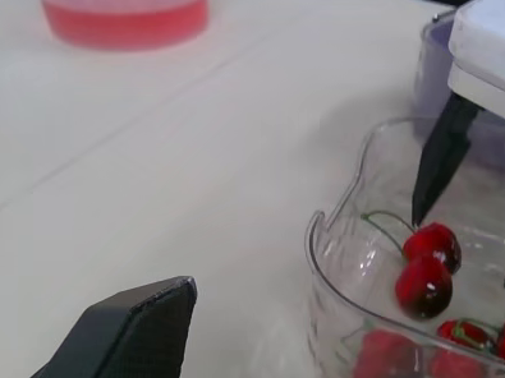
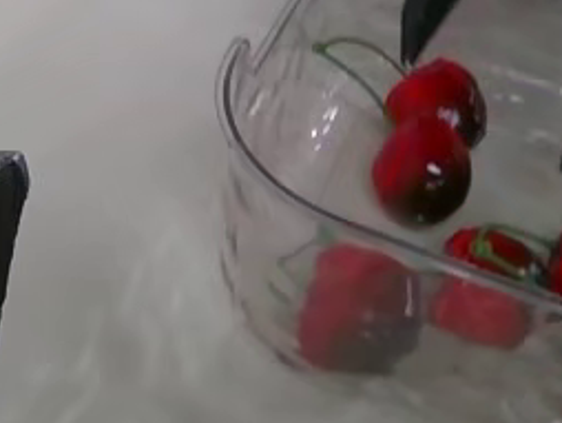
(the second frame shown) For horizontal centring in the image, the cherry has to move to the left.
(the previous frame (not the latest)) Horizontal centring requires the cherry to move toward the left.
